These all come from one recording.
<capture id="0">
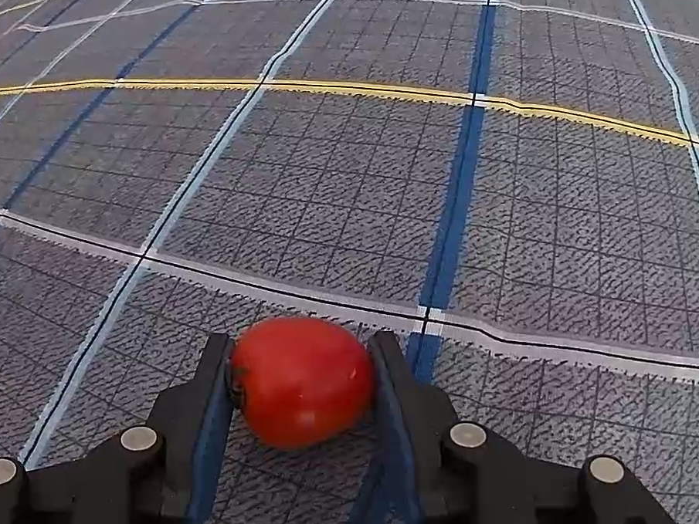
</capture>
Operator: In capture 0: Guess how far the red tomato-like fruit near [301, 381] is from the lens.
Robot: about 0.100 metres
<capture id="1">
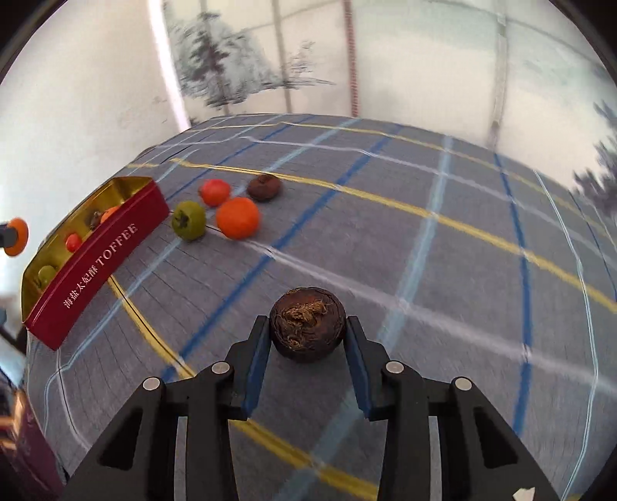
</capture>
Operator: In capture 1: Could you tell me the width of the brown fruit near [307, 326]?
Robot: about 0.035 metres
